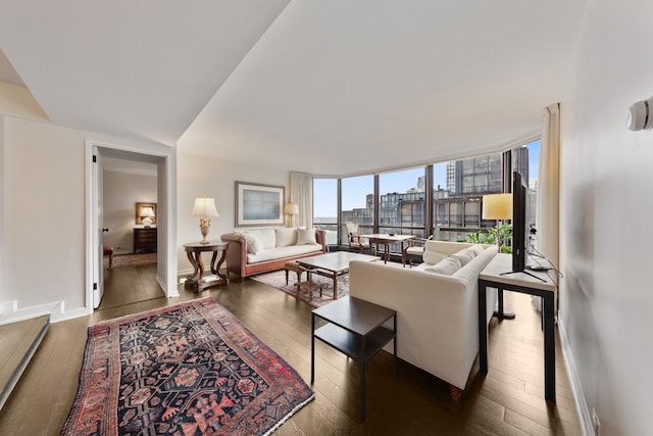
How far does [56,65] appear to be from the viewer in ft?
4.99

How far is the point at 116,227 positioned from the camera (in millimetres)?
6293

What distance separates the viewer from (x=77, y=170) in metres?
2.63

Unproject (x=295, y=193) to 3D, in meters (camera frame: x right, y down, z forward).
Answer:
(-0.83, -0.65, 6.23)

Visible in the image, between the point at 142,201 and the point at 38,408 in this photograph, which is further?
the point at 142,201

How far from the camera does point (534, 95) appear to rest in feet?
7.64

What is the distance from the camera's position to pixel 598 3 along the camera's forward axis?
119 cm

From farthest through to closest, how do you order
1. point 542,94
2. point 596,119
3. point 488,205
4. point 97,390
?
point 488,205 > point 542,94 > point 97,390 > point 596,119

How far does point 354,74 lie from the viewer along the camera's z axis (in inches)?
77.3

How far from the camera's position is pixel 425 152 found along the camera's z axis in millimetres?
4484

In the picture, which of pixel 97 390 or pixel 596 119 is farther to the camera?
pixel 97 390

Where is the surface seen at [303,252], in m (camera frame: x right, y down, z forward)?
(-0.49, 0.74, 5.00)

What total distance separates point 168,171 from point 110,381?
2523 millimetres

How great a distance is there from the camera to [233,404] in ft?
4.70

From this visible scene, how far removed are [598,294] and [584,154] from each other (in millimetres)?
882

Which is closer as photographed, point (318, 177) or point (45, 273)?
point (45, 273)

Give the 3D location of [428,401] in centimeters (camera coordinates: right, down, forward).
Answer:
(64, 115, 146)

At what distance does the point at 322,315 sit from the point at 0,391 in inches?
80.7

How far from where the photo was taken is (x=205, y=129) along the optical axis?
3209 millimetres

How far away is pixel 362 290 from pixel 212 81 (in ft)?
6.58

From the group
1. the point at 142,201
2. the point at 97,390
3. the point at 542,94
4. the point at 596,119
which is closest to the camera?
the point at 596,119

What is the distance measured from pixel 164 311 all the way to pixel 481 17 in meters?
3.86

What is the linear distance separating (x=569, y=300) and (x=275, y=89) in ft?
10.1
